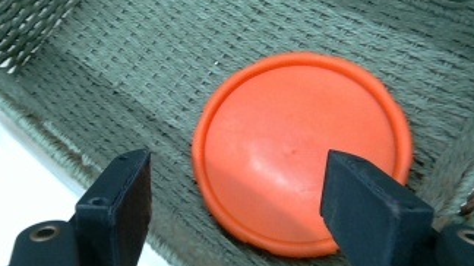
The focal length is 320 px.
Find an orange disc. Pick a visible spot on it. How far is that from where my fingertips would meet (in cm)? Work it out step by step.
Where the fingertips would meet: at (231, 166), depth ~ 11.2 cm
Orange disc: at (302, 148), depth ~ 22.9 cm
Ahead = object depth - fingertip depth = 22.9 - 11.2 = 11.7 cm
Right of the fingertips ~ 6.1 cm
Down from the fingertips ~ -0.6 cm
Distance = sqrt(ahead**2 + right**2 + down**2) = sqrt(11.7**2 + 6.1**2 + (-0.6)**2) = 13.2 cm
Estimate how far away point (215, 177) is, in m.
0.24
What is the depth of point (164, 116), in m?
0.29
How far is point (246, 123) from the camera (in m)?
0.24
